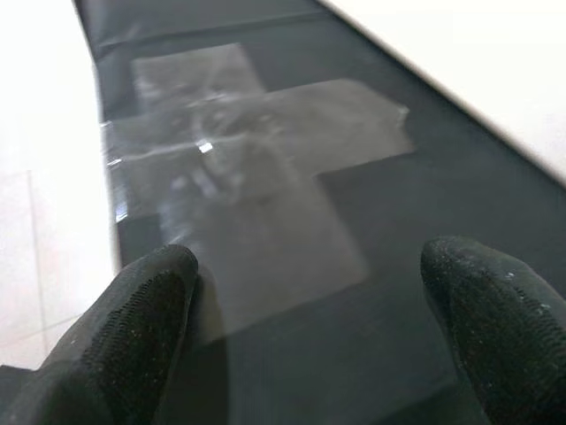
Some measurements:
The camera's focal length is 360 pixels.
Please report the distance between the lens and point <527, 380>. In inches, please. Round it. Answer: 3 inches
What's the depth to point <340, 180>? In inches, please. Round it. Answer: 5 inches
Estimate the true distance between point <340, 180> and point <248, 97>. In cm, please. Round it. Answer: 5 centimeters
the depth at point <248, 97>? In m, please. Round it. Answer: 0.15 meters
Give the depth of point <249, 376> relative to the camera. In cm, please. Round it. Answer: 9 centimeters
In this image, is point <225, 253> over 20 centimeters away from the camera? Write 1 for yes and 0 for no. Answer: 0
